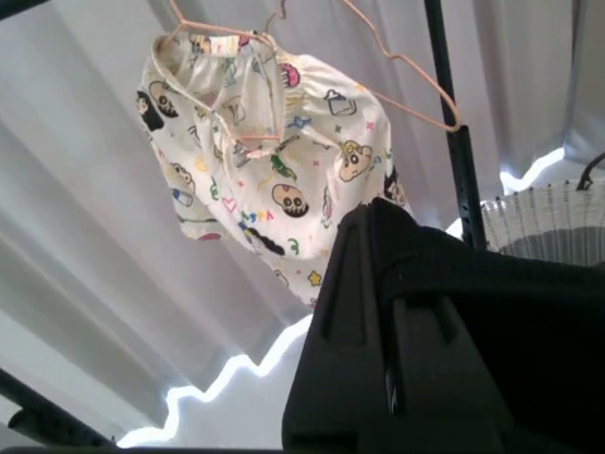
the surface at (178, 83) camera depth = 49.1 centimeters
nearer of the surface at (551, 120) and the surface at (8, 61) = the surface at (8, 61)
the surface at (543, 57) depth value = 127.8 centimeters
